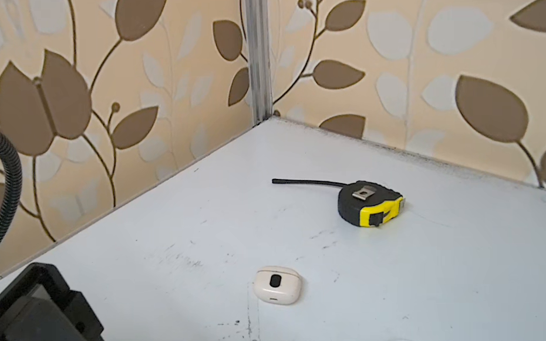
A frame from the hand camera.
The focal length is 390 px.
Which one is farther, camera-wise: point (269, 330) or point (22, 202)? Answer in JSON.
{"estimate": "point (22, 202)"}

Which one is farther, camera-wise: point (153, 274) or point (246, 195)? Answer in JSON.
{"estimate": "point (246, 195)"}

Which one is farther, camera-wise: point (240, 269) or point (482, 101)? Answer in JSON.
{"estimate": "point (482, 101)"}

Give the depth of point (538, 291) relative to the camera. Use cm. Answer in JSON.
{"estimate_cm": 49.3}

